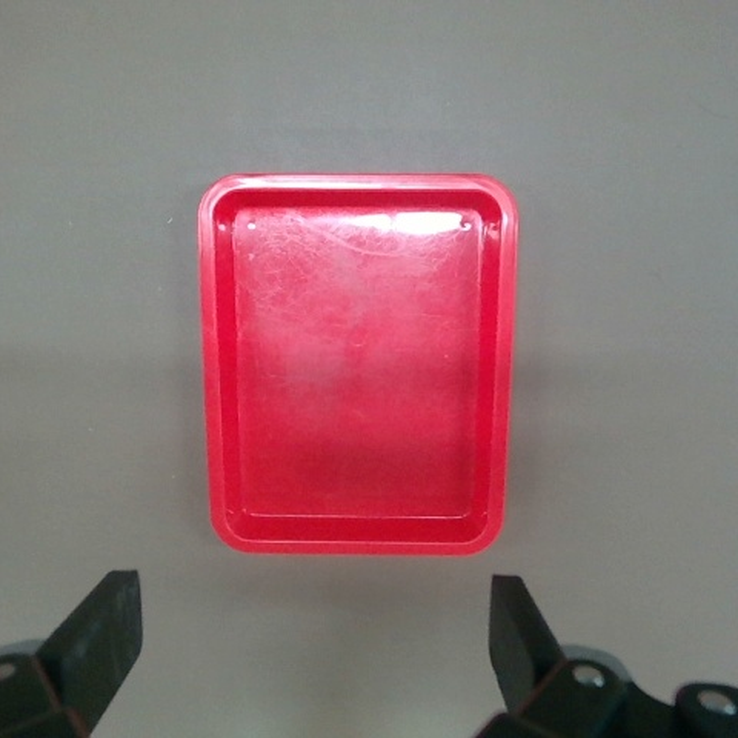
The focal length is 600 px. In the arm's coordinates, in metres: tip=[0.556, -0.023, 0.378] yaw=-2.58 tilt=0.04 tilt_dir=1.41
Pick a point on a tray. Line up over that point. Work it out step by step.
Tray: at (359, 360)
Spot straight below the gripper: (356, 376)
Gap right in the picture ~ 0.002 m
Gap up in the picture ~ 0.014 m
Picture right, in the arm's axes = (cos(yaw), sin(yaw)) = (cos(-2.58), sin(-2.58)) = (-0.846, -0.533)
Picture up, in the arm's axes = (-sin(yaw), cos(yaw)) = (0.533, -0.846)
Move = gap right * picture right + gap up * picture up = 0.002 * (-0.846, -0.533) + 0.014 * (0.533, -0.846) = (0.006, -0.013) m
Goal = tip + move = (0.556, -0.023) + (0.006, -0.013) = (0.562, -0.036) m
Length of the move = sqrt(0.006**2 + (-0.013)**2) = 0.014 m
Lined up to begin with (within 0.02 m)? 0.014 < 0.02, so yes
